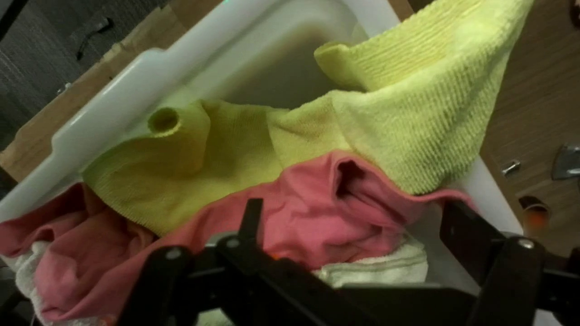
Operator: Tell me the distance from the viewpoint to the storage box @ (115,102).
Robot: Roughly 0.161 meters.
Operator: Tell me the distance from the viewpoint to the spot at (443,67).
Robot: Roughly 0.115 meters.
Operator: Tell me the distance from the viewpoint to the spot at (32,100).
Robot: Roughly 1.383 meters.
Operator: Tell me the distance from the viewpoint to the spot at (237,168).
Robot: Roughly 0.253 meters.
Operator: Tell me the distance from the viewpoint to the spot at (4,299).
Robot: Roughly 1.680 meters.
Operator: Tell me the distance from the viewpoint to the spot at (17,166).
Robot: Roughly 0.298 meters.
